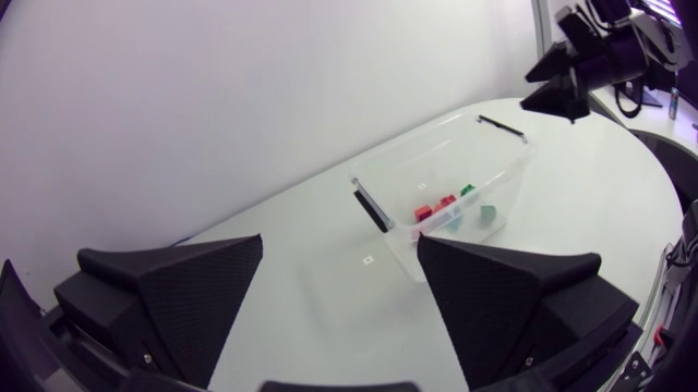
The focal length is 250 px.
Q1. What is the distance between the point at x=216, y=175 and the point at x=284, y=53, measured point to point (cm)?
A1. 38.9 cm

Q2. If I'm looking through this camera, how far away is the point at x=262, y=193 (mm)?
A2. 735 mm

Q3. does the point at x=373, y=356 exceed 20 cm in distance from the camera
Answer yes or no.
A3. yes

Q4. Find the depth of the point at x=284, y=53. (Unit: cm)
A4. 57.3 cm

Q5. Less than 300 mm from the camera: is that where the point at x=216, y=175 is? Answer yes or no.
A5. no

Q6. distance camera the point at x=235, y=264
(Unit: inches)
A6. 3.1 in

